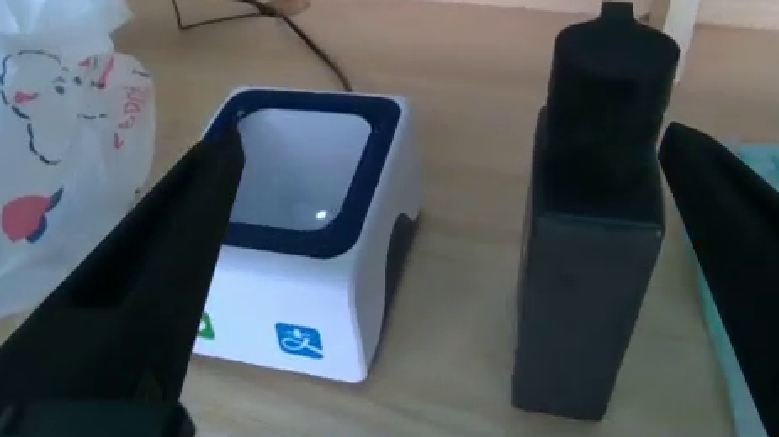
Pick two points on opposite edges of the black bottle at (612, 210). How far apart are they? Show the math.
True size ≈ 3.4 cm
Edges: (529, 201), (662, 217)
Apparent size = √((662 − 529)² + (217 − 201)²) = 134 px
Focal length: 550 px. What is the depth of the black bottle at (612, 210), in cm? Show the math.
Distance = focal length × true size / apparent size = 550 × 3.4 / 134 = 14.0 cm
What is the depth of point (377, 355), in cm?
24.9
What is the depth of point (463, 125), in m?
0.374
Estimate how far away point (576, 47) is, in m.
0.141
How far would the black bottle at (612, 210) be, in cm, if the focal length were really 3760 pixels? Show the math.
Distance = focal length × true size / apparent size = 3760 × 3.4 / 134 = 95.4 cm
